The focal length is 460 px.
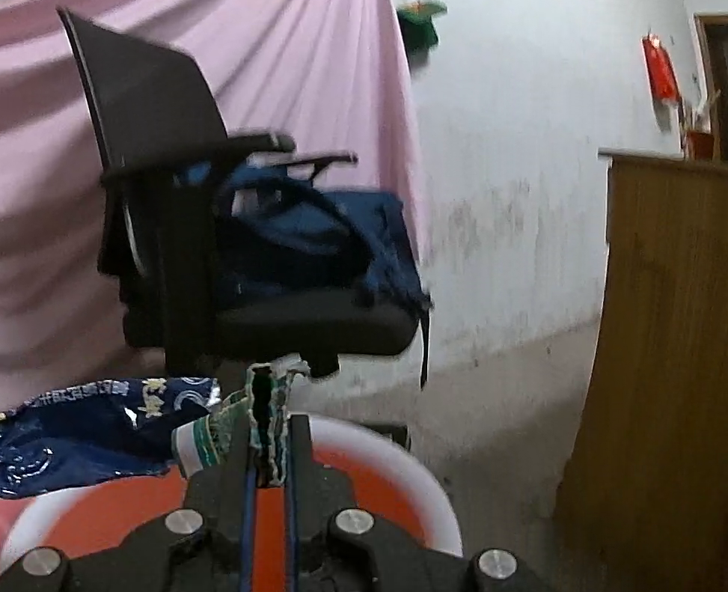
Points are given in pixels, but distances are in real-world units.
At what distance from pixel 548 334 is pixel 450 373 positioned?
1.907 ft

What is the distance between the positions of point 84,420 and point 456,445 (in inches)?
42.58

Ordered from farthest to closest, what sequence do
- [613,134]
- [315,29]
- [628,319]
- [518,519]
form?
[613,134] > [315,29] > [518,519] > [628,319]

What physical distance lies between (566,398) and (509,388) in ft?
0.63

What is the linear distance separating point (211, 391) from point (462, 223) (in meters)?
1.33

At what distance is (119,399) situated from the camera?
156 millimetres

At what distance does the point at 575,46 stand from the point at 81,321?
2.06 meters

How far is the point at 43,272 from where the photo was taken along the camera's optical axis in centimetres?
78.4

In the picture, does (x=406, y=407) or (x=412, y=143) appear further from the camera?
(x=406, y=407)

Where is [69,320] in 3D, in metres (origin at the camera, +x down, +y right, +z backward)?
(0.048, -0.620, -0.829)

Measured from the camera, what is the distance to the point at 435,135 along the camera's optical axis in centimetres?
129.9

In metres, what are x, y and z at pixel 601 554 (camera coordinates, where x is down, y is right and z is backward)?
(0.481, 0.495, -0.708)

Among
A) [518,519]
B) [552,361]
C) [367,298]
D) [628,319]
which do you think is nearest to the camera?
[367,298]

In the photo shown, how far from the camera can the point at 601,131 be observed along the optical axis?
5.833 ft

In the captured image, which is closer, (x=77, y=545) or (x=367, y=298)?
(x=77, y=545)

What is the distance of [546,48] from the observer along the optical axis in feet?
4.96

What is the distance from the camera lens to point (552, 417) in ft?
4.07

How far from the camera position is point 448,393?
1383 mm

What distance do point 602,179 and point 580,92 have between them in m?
0.40

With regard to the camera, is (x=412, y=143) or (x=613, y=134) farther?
(x=613, y=134)

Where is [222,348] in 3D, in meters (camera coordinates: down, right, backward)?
(0.063, -0.169, -0.530)

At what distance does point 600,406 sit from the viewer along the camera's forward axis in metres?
0.71

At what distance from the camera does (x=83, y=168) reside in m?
0.79
